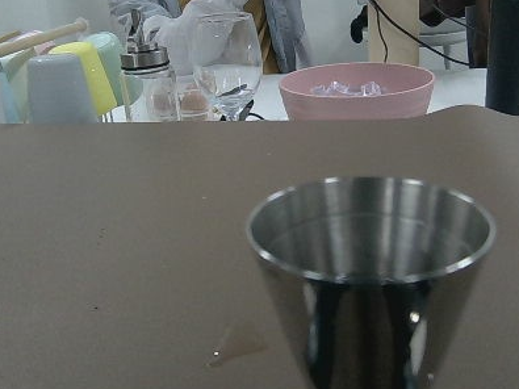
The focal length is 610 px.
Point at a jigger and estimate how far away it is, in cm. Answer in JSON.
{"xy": [369, 259], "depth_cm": 14.1}
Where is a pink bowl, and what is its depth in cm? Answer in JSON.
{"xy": [398, 79], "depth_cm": 82.2}
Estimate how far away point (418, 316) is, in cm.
10.3
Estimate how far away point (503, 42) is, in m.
0.838
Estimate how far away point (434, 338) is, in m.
0.110
